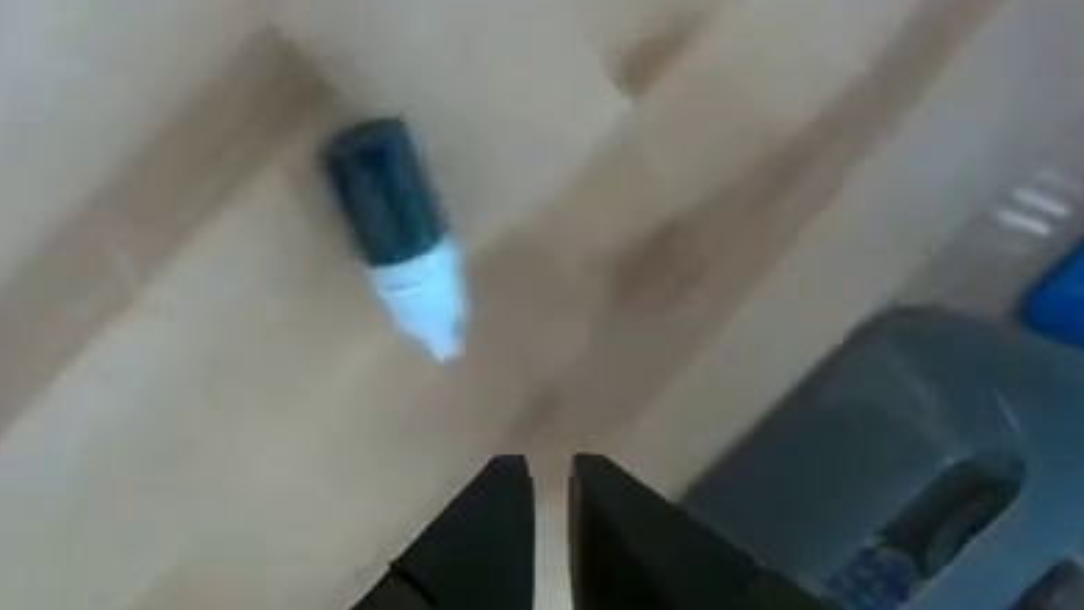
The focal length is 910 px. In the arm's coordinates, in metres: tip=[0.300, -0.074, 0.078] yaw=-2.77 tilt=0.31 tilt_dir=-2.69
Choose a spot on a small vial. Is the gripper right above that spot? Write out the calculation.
Small vial: pixel (397, 231)
Where the gripper would land: (419, 321)
Gap right in the image ~ -0.004 m
Gap up in the image ~ 0.019 m
Image right, in the arm's axes = (cos(yaw), sin(yaw)) = (cos(-2.77), sin(-2.77)) = (-0.932, -0.363)
Image up, in the arm's axes = (-sin(yaw), cos(yaw)) = (0.363, -0.932)
Move = gap right * image right + gap up * image up = -0.004 * (-0.932, -0.363) + 0.019 * (0.363, -0.932) = (0.011, -0.016) m
New position = tip + move = (0.300, -0.074) + (0.011, -0.016) = (0.311, -0.090) m
Length of the move = sqrt(0.011**2 + (-0.016)**2) = 0.019 m
Lined up (within 0.02 m)? 0.019 < 0.02, so yes
